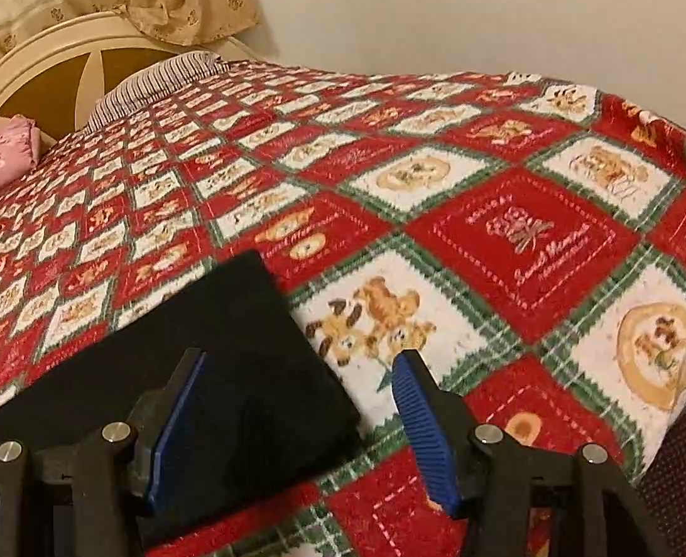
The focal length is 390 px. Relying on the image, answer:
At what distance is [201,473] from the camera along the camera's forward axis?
127 mm

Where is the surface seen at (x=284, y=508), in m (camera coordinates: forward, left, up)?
(0.116, 0.018, -0.079)

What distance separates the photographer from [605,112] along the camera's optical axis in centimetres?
24.9

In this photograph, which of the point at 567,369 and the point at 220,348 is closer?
the point at 567,369

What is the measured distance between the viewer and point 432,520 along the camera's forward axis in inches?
3.97

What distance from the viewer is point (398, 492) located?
4.37 inches

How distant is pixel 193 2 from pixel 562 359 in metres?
1.807

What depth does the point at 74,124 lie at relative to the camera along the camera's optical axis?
1.288 meters

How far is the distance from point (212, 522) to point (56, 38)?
1.848m

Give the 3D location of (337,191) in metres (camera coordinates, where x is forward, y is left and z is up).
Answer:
(0.270, 0.003, 0.061)

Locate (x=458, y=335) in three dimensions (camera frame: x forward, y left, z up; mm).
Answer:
(147, -45, -22)

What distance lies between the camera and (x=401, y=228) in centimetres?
20.7

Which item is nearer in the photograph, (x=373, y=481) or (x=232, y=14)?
(x=373, y=481)

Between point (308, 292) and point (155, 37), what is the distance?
1.673m

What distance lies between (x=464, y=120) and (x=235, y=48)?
157.1 cm

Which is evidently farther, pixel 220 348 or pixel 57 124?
pixel 57 124

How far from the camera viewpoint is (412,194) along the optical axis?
0.231 metres

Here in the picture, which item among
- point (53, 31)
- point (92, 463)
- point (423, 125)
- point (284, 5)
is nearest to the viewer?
point (92, 463)

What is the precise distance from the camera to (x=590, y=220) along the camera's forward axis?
16.9 cm

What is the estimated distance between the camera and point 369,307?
6.76 inches

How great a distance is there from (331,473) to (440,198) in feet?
0.532

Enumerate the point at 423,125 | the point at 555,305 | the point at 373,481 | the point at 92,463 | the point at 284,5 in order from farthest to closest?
the point at 284,5 > the point at 423,125 > the point at 555,305 > the point at 373,481 > the point at 92,463

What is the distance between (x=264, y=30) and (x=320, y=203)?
172.5 centimetres
